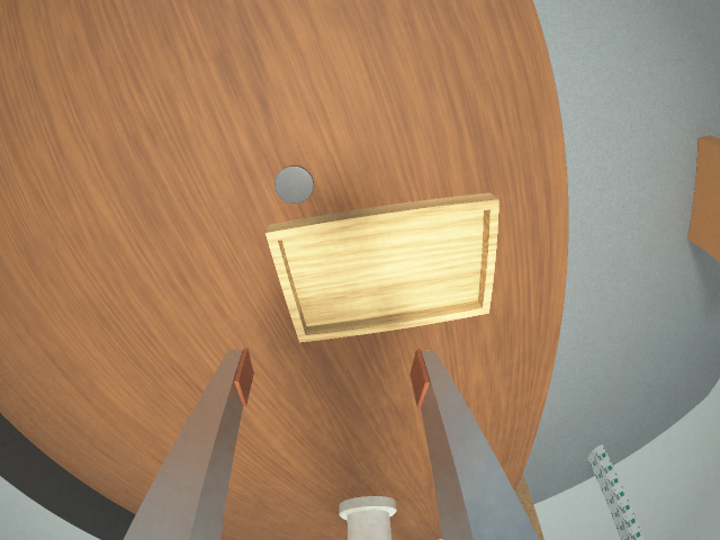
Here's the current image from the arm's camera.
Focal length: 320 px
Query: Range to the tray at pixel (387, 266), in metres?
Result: 0.184
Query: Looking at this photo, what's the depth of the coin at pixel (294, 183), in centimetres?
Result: 15.6
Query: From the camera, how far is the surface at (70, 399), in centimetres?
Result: 25.8
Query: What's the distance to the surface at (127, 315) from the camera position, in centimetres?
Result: 19.4
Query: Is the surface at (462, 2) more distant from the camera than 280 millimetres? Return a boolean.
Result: False
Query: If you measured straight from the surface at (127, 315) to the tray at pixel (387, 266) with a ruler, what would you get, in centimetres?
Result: 19.7
